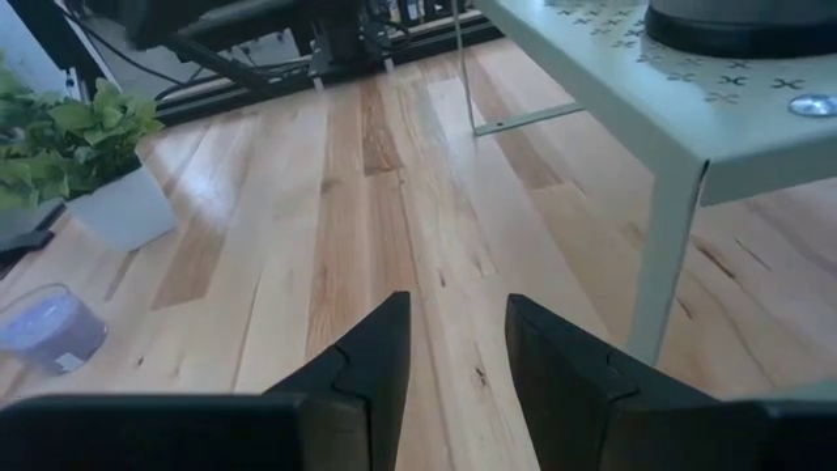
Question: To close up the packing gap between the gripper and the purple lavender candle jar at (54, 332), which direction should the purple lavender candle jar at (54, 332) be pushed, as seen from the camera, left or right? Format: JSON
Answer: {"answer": "right"}

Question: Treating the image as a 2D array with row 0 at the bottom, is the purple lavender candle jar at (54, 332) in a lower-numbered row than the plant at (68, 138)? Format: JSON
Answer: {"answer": "yes"}

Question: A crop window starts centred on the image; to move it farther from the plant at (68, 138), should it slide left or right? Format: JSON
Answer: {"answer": "right"}

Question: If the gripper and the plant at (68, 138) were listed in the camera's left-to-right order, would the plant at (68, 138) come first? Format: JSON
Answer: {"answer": "yes"}

